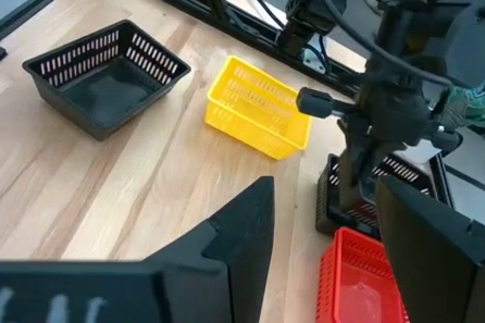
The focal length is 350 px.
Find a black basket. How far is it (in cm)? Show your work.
Location: (101, 77)
Opposite edges: (54, 107), (150, 37)
Apparent size = sqrt((150 - 54)^2 + (107 - 37)^2) = 119 px
Physical size ≈ 15.0 cm
Depth = focal length * physical size / apparent size = 350 * 15.0 / 119 = 44.1 cm
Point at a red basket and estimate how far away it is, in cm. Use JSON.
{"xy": [358, 288], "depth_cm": 44.9}
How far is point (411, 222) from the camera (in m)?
0.080
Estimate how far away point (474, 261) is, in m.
0.059
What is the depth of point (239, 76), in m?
0.549
